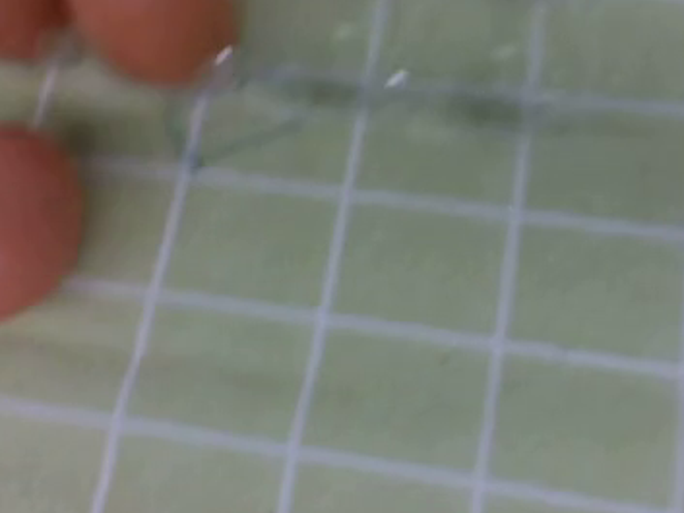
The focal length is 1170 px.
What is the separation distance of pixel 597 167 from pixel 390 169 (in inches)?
2.29

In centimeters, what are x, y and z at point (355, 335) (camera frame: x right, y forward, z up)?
(0.4, 31.4, -2.1)

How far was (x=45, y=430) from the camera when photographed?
314 mm

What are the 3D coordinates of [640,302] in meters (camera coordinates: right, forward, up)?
(0.079, 0.309, -0.012)

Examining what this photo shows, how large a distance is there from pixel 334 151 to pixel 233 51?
0.136ft

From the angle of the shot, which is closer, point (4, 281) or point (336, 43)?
point (4, 281)

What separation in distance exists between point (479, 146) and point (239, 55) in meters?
0.077

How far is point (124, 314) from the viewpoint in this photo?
0.324 meters

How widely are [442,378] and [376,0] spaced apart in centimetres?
12.3

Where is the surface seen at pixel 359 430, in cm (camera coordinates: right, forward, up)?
(0.5, 30.4, -4.5)

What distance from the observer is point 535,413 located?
30.1 cm

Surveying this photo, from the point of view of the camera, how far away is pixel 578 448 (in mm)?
296

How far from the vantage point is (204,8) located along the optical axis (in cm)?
32.3

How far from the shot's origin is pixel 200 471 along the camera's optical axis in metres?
0.305

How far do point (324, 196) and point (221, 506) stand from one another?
3.59 inches

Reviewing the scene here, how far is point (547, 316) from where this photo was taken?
311 millimetres

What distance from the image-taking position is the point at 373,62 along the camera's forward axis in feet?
1.147

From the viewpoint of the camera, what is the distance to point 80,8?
316mm

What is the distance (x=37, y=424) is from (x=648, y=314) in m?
0.164
